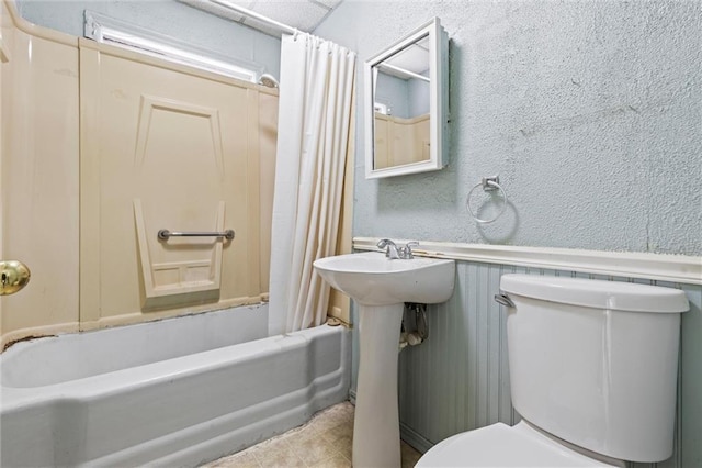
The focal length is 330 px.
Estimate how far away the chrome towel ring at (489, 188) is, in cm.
113.2
